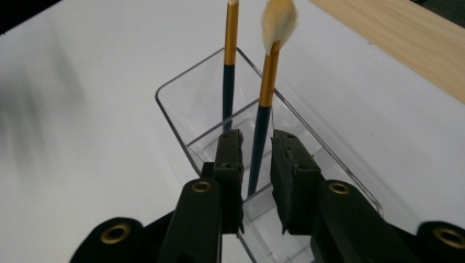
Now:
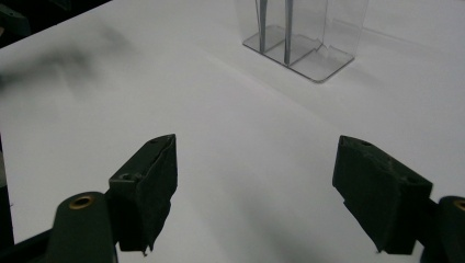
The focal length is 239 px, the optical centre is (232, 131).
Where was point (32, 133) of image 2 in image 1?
out of view
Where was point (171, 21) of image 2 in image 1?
[132, 64]
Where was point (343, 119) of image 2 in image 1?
out of view
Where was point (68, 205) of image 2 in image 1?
on the gripper
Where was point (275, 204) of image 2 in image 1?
out of view
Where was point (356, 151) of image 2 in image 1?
on the gripper
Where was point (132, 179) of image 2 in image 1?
on the gripper
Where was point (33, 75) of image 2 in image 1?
out of view
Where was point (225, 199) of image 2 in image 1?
out of view
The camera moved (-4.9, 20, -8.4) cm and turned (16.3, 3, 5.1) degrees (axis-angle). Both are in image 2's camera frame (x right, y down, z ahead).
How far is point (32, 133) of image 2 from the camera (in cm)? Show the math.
Match in image 1: out of view, so can't triangulate
Depth by eye: about 28.0 cm
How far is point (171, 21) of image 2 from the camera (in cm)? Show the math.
Match in image 1: (132, 64)
Lens distortion: small
Corrected for the turn = (132, 64) rotated by (-16.3, -3, -5.1) degrees = (118, 142)
Shift in y = 142 - 21 = 121 px
Pixels from centre = 142 - 131 = 11 px
Depth = (focal length * move down - pixels from centre * move ahead) / shift = (239 * 20 - 11 * (-8.4)) / 121 = (4780 - (-92.4)) / 121 = 4872.4 / 121 = 40.3 cm
